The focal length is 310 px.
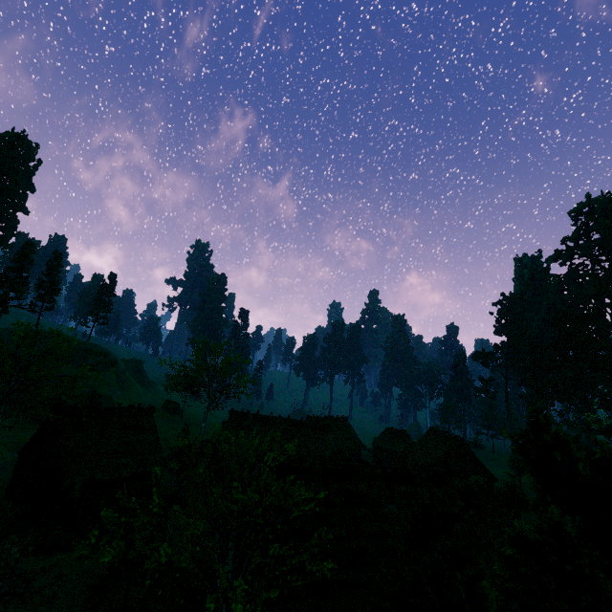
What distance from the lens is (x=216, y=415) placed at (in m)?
78.7

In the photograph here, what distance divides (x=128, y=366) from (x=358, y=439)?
5469 centimetres

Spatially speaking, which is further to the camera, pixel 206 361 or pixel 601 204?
pixel 601 204

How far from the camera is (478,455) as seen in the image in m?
69.9

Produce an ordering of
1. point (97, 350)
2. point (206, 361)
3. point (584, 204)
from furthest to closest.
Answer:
point (584, 204) > point (97, 350) > point (206, 361)

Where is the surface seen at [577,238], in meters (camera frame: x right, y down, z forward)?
(64.40, -16.01, 72.69)

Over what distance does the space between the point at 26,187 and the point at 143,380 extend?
50.7m

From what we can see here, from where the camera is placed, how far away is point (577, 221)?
241 feet

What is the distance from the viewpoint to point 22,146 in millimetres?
66375

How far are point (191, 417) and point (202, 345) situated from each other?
3097 centimetres

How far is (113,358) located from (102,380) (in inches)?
211

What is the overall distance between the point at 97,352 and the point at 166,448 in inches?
1185

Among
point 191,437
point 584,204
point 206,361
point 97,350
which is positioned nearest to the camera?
point 206,361

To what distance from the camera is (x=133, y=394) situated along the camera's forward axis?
65.6 meters

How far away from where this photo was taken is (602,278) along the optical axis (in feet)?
210

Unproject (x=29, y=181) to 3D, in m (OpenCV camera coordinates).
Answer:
(-62.31, -28.09, 68.88)

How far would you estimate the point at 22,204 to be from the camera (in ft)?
224

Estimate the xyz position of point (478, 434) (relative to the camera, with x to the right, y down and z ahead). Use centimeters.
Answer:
(4111, 3063, 7288)

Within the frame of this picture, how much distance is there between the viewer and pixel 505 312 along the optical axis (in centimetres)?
7038

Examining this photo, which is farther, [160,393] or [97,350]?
[160,393]

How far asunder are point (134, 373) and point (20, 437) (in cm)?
3462

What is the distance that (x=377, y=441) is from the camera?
57.5 meters
